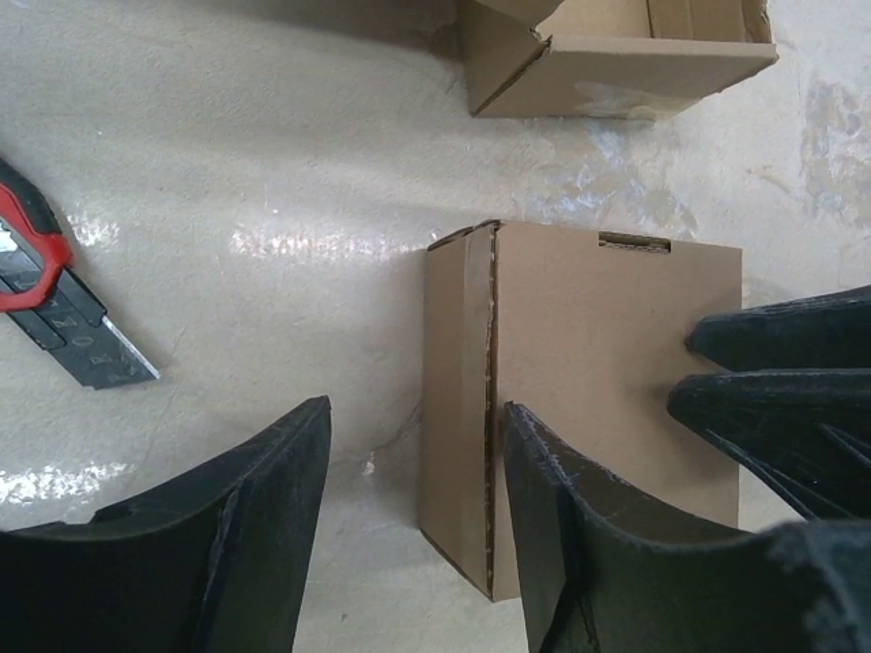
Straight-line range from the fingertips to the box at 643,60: 14 cm.
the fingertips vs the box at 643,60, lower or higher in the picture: Lower.
